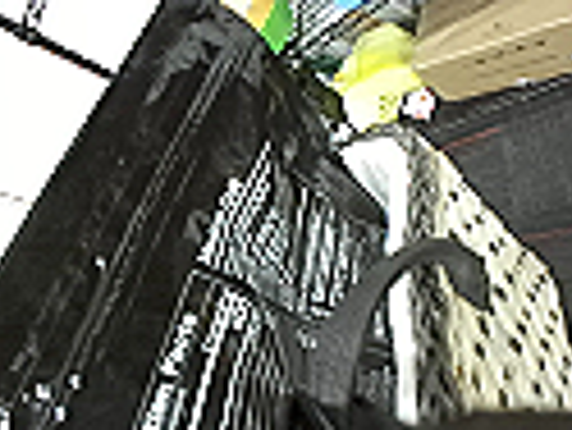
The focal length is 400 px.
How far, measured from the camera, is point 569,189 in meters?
0.758

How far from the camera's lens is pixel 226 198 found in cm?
18.6

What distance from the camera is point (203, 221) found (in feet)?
0.576

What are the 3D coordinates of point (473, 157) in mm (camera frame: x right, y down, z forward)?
(407, -125, 913)

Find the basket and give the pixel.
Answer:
[473,308]

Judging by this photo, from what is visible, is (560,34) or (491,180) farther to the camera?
(491,180)

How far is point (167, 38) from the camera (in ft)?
0.600

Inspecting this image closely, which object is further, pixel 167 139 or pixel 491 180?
pixel 491 180

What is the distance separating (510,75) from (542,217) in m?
0.322

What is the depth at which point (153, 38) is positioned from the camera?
17.8 cm

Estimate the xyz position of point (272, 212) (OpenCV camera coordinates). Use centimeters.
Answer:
(-0.7, -0.1, 20.4)

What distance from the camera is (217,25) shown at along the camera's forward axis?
0.682 feet

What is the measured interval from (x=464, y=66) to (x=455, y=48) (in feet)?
0.098

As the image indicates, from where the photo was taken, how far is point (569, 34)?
0.496m

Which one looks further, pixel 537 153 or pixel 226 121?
pixel 537 153

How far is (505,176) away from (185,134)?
83.0cm

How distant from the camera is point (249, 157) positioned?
20.2 cm

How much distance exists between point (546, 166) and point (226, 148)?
79.9 centimetres
